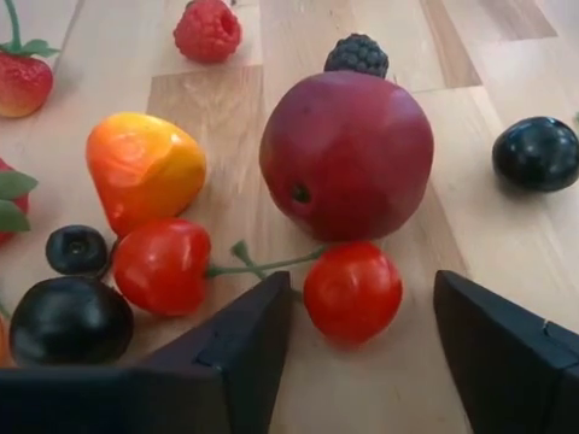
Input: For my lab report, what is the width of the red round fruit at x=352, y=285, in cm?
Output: Somewhere near 2.5 cm.
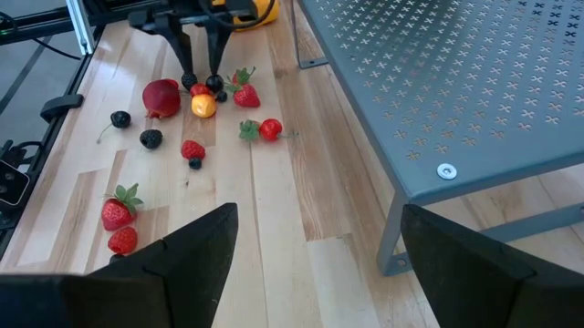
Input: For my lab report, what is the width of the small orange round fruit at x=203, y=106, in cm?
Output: Somewhere near 3.0 cm.
